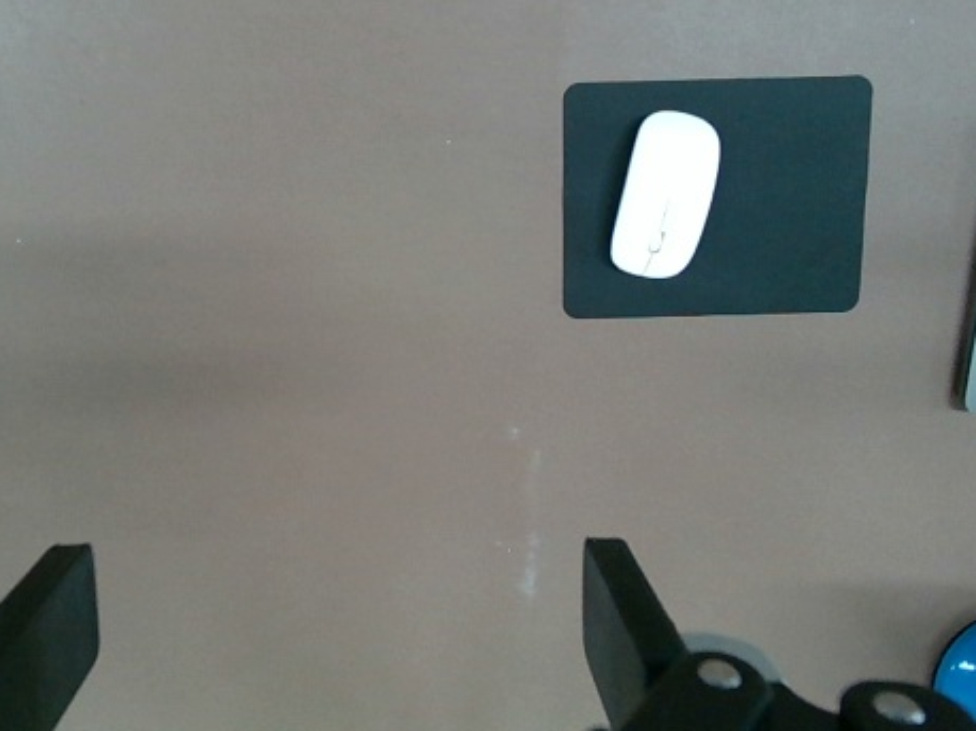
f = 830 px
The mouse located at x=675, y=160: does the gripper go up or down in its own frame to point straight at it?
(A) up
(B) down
A
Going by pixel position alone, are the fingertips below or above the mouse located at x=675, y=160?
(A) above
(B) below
B
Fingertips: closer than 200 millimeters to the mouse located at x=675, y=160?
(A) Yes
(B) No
B
